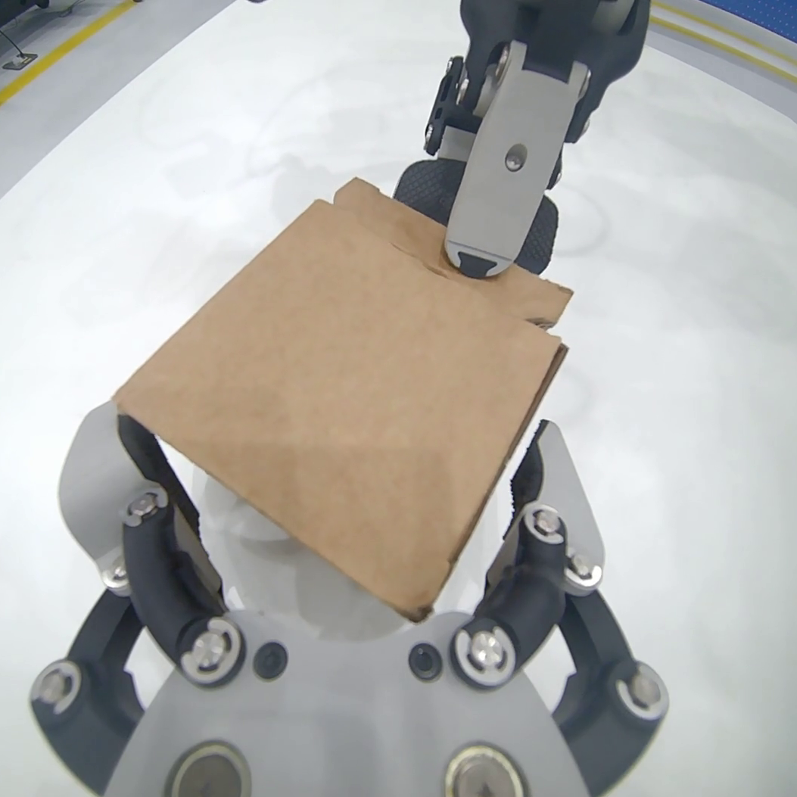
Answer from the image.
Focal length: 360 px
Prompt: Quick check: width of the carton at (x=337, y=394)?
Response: Maybe 9 centimeters.

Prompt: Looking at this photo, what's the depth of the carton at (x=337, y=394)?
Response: Approximately 9 centimeters.

